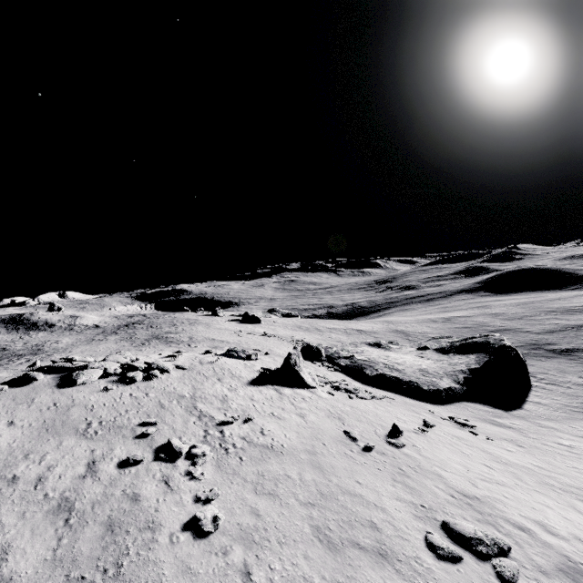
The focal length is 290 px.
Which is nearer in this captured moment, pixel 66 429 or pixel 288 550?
pixel 288 550

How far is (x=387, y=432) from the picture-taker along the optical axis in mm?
18062

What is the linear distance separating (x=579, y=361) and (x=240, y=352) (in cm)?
4702

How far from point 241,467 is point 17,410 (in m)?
11.0

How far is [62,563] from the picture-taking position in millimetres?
7941

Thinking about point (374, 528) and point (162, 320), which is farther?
point (162, 320)

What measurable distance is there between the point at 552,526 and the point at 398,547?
278 inches

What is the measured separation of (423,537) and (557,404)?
2901 centimetres

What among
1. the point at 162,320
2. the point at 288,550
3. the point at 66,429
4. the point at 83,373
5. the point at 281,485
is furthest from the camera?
the point at 162,320

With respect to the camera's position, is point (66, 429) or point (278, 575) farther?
point (66, 429)

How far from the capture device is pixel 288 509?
1060 centimetres

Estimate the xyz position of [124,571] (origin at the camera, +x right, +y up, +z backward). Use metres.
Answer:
(-4.52, -7.57, -7.88)

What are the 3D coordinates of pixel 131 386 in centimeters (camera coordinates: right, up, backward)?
(-985, -586, -1795)

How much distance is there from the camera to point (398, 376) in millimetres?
31266

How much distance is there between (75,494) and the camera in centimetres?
1009

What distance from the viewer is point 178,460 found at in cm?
1247

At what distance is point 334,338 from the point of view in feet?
193

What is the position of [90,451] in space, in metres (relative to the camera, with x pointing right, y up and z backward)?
(-8.36, -6.65, -12.13)

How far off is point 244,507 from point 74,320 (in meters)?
83.5

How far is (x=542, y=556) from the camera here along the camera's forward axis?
32.8 ft

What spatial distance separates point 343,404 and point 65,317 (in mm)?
82819

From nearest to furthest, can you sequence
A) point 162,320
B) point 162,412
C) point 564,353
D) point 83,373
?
1. point 162,412
2. point 83,373
3. point 564,353
4. point 162,320

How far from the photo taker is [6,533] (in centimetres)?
846
